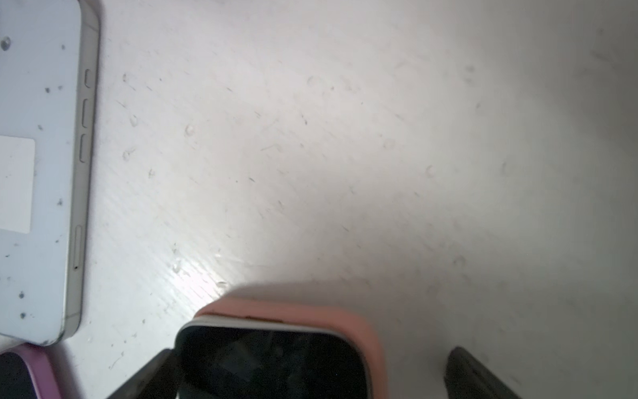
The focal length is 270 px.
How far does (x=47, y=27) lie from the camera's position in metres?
0.11

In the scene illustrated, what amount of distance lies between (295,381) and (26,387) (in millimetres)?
127

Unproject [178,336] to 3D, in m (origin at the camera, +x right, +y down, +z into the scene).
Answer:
(-0.050, 0.045, 0.092)

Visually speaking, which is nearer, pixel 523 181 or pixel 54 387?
pixel 523 181

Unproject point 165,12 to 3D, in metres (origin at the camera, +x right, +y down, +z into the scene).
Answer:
(-0.064, -0.072, 0.112)

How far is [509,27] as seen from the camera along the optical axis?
3.66 inches

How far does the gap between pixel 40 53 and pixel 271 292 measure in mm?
137

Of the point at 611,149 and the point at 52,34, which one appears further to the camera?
the point at 52,34

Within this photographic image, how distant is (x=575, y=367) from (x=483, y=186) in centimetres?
6.3

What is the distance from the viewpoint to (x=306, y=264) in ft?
0.34

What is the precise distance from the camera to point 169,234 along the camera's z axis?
4.46 inches

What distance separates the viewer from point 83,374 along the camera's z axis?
121 mm

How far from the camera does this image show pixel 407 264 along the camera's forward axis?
9.9 cm

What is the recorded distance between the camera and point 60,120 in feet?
0.37

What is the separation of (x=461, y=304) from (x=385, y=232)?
0.116 ft

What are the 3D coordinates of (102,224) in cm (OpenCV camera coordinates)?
(-9.8, 1.1, 11.9)

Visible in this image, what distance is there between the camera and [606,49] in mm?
89

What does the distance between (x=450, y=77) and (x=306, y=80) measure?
51mm

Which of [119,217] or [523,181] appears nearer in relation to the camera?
[523,181]

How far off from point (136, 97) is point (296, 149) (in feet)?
0.24

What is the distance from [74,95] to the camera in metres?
0.11
